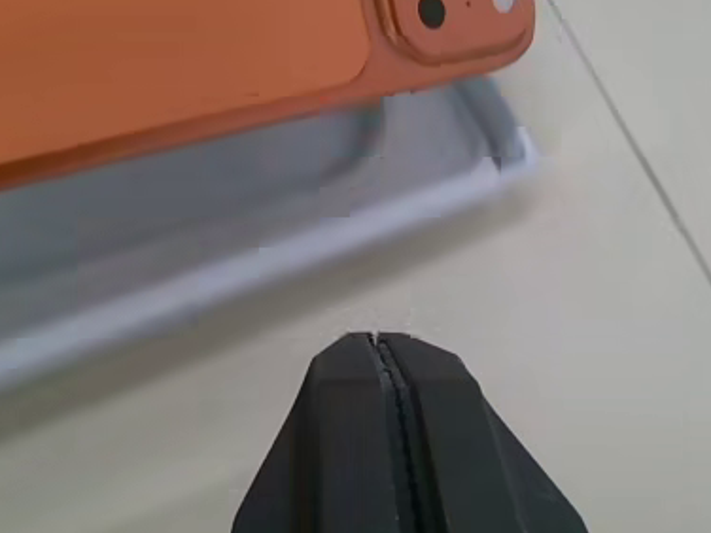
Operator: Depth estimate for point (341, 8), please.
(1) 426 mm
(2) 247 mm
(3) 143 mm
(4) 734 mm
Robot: (3) 143 mm
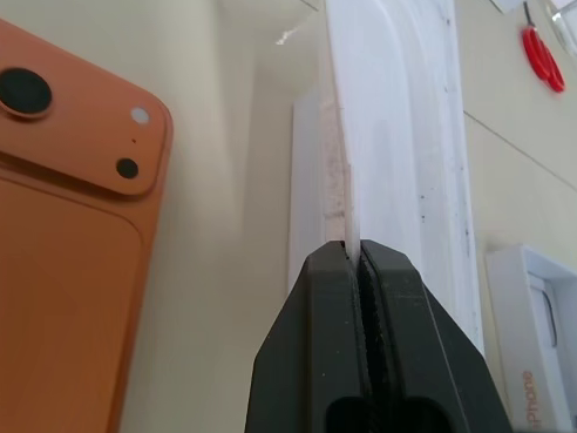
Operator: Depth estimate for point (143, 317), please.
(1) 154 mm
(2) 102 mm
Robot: (1) 154 mm
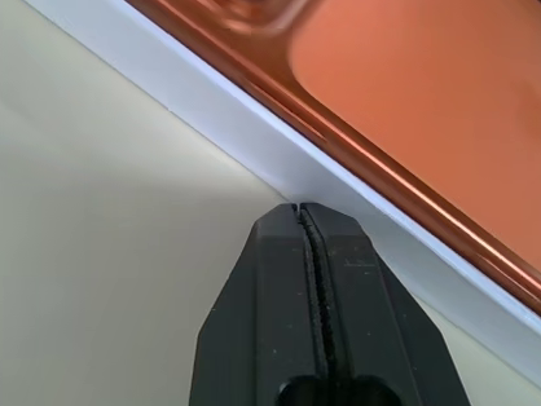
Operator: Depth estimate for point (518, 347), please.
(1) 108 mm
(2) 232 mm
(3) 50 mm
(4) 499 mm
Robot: (1) 108 mm
